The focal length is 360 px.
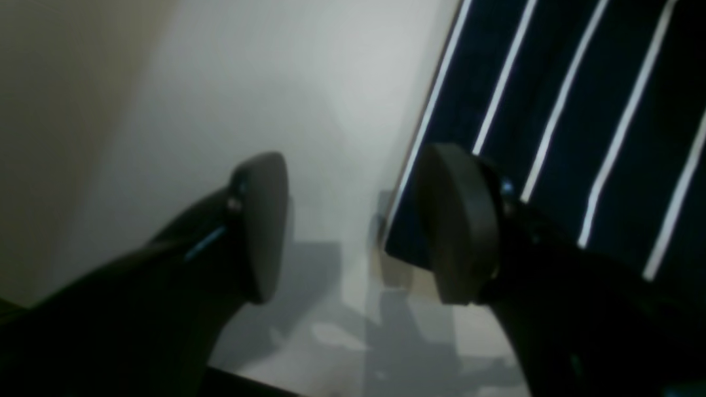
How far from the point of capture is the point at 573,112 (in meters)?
0.147

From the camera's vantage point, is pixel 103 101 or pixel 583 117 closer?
pixel 583 117

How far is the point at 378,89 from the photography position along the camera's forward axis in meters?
0.169

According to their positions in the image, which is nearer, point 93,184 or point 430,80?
point 430,80

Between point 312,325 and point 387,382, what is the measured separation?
46 millimetres

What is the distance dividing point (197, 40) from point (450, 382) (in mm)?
224

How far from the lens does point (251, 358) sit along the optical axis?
0.199 metres

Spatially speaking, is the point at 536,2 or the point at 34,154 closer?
the point at 536,2

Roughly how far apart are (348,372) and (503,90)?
15.4 centimetres

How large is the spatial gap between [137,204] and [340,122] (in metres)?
0.140

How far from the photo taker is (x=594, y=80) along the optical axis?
0.474 feet

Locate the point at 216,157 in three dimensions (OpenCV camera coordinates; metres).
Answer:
(-0.076, -0.023, 0.202)

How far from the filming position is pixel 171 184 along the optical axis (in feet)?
0.699

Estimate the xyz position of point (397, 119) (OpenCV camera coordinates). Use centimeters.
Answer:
(2.1, -3.7, 16.7)

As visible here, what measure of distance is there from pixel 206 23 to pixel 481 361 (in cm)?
22.6

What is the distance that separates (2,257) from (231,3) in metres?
0.251

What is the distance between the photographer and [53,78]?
9.64 inches

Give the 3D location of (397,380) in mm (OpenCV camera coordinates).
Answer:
(22, 88, 173)

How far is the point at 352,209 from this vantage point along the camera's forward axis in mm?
177

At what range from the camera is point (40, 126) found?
0.820 ft

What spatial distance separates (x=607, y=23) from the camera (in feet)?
0.460
